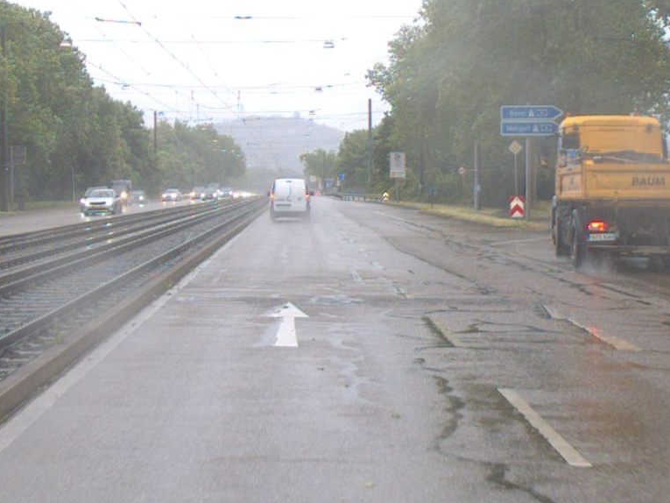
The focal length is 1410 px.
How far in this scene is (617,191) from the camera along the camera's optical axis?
25818mm

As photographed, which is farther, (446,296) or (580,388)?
(446,296)

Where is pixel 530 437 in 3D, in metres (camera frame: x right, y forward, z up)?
(1.22, 8.82, -1.10)

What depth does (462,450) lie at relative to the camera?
8400 millimetres

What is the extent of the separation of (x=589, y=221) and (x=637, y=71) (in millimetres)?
40862

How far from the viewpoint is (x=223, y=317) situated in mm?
16640

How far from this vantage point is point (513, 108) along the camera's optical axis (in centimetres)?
5715

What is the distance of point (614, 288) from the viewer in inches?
850

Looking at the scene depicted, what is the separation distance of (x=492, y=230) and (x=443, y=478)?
47436 mm

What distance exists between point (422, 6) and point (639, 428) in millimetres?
59076

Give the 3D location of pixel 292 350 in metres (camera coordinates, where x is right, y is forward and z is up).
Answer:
(-0.39, 13.20, -0.88)

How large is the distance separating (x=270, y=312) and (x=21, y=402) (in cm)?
766

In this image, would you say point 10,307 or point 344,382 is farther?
point 10,307

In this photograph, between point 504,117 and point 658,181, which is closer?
point 658,181

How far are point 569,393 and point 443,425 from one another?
2.05m

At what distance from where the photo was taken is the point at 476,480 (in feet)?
24.7

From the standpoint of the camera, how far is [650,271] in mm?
26506

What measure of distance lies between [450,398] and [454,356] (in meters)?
2.38

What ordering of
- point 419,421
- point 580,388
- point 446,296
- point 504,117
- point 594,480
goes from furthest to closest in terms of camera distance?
point 504,117, point 446,296, point 580,388, point 419,421, point 594,480

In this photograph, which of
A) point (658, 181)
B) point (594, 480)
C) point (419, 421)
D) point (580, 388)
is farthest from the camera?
point (658, 181)

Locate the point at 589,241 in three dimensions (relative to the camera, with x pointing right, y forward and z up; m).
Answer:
(4.77, 26.39, 0.19)

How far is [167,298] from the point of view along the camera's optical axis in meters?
19.0

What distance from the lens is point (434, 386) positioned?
1118 centimetres
